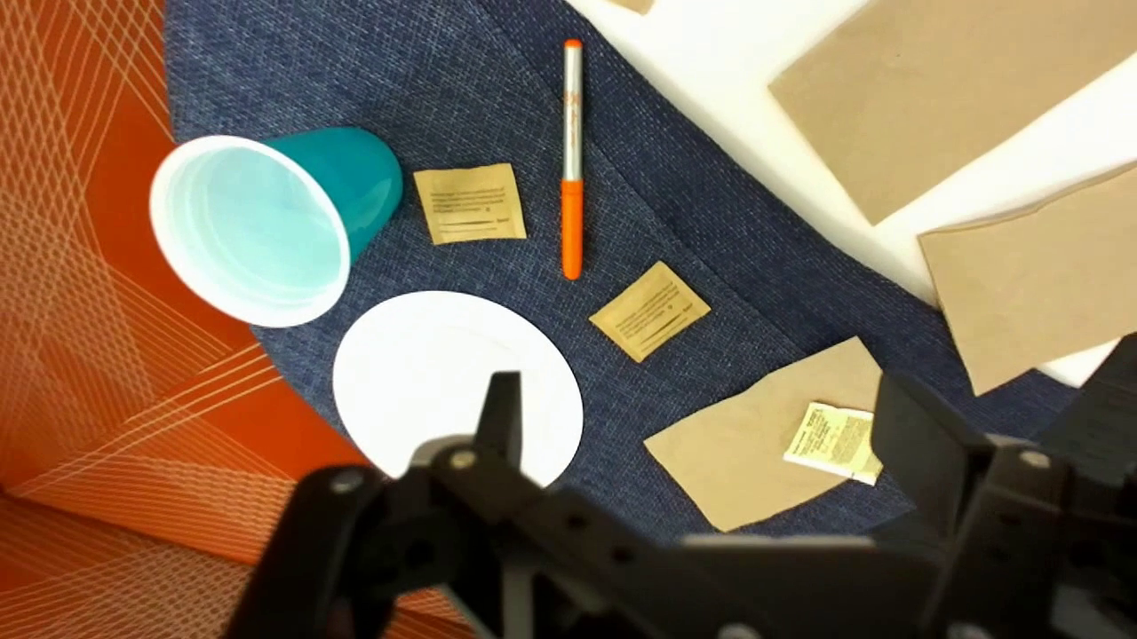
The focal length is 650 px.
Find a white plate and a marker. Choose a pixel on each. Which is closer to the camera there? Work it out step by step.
White plate: pixel (428, 344), depth ≈ 47.2 cm
Marker: pixel (574, 50), depth ≈ 35.5 cm
Compare the depths: 35.5 < 47.2
Answer: marker
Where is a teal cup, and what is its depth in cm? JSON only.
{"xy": [270, 209], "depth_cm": 37.8}
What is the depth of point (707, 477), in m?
0.489
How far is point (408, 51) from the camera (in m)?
0.374
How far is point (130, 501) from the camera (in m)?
0.966
